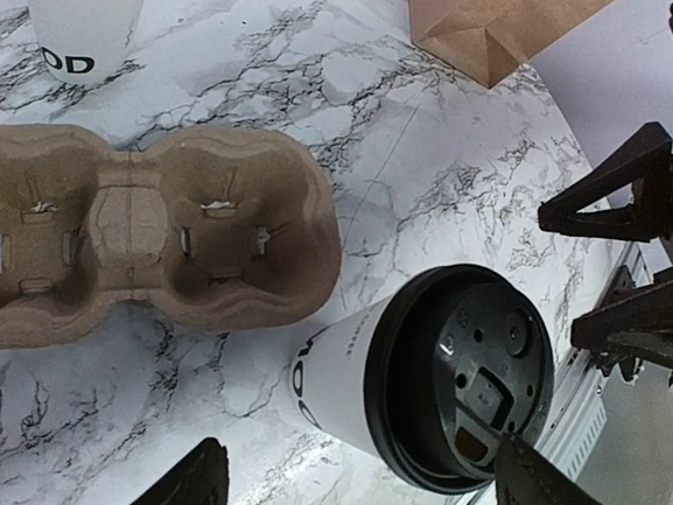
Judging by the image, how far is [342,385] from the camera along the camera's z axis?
0.458ft

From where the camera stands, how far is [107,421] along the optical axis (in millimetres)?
167

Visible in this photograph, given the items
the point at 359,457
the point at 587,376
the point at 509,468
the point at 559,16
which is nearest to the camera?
the point at 509,468

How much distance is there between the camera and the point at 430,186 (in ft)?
1.050

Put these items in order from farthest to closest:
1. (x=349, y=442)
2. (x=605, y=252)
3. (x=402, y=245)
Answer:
(x=605, y=252), (x=402, y=245), (x=349, y=442)

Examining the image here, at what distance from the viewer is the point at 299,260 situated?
213 mm

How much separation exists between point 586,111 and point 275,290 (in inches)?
23.63

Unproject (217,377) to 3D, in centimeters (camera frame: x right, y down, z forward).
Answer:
(-6.5, 6.8, 20.1)

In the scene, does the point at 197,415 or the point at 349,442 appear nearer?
the point at 349,442

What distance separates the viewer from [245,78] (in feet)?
0.863

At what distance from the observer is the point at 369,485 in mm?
221

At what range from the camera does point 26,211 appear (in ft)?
0.555

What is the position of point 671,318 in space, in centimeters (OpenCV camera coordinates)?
(11.5, 2.3, 10.1)

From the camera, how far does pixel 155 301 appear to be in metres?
0.158

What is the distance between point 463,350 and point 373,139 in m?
0.222

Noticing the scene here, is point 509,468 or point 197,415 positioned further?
point 197,415

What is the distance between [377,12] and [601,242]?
0.418 metres

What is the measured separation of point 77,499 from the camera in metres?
0.145

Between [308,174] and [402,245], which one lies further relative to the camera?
[402,245]

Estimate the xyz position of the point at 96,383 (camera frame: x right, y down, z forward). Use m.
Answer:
(-0.124, 0.066, 0.170)

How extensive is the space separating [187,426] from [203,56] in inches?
9.56

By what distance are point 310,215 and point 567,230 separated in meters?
0.134

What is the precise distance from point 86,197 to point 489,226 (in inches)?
12.49
